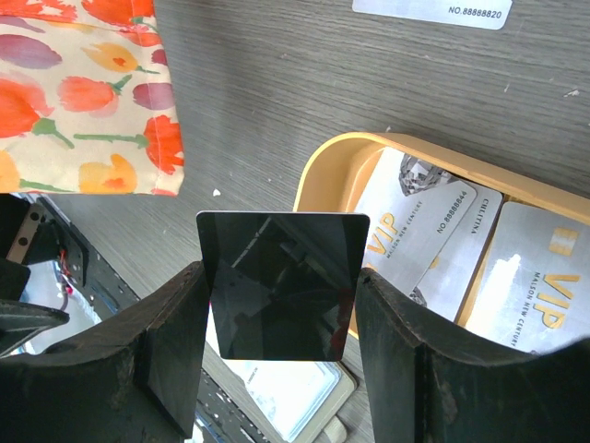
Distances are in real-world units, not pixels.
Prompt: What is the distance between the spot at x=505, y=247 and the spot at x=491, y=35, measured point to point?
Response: approx. 9.7 cm

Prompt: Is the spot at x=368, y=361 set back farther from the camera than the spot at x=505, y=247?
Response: no

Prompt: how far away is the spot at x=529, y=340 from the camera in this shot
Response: approx. 18.1 cm

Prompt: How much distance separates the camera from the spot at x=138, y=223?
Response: approx. 45.4 cm

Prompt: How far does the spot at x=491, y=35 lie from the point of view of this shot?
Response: approx. 18.2 cm

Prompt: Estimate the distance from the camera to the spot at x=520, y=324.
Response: approx. 18.3 cm

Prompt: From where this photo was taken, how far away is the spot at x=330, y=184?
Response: approx. 23.5 cm

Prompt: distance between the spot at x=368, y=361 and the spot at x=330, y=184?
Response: approx. 13.2 cm

